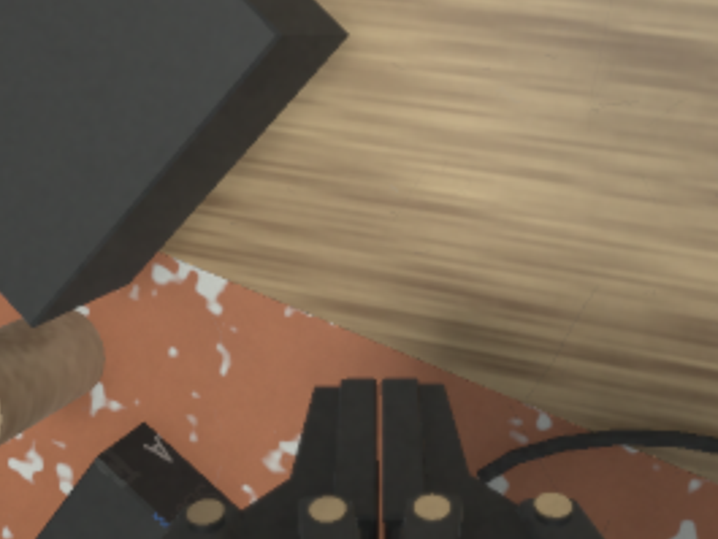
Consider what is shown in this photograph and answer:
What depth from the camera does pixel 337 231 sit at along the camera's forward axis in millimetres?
214

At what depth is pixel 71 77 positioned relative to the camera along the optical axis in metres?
0.182

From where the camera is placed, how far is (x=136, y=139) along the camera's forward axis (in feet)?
0.593

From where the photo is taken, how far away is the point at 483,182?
20.1 cm

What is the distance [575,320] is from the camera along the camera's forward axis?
202 mm

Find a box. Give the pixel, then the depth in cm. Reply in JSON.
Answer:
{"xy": [55, 33], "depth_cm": 18.1}

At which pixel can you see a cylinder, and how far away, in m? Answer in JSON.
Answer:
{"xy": [4, 383], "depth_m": 0.208}

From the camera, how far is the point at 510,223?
202 millimetres

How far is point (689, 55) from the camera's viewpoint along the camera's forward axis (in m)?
0.182
